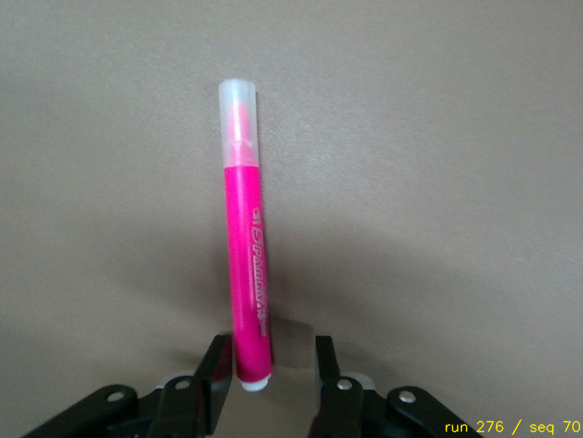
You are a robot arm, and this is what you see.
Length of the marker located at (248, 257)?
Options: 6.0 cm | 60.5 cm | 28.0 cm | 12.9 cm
12.9 cm

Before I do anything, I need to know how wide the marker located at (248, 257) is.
1.5 cm.

